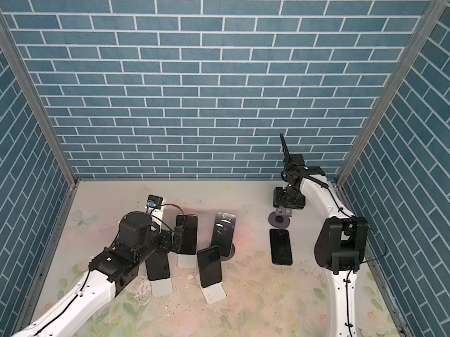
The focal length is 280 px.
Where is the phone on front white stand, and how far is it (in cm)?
(210, 277), 88.6 cm
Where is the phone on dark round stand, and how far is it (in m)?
(224, 231), 0.952 m
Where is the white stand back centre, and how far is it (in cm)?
(188, 261), 97.8 cm
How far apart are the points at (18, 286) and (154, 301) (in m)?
0.44
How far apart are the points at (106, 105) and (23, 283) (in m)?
0.67
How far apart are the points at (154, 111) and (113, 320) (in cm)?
72.1
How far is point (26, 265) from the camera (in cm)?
94.7
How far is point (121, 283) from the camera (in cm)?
56.6
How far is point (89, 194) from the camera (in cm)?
120.8
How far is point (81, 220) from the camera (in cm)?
110.8
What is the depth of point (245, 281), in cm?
94.2
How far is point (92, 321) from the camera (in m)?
0.85
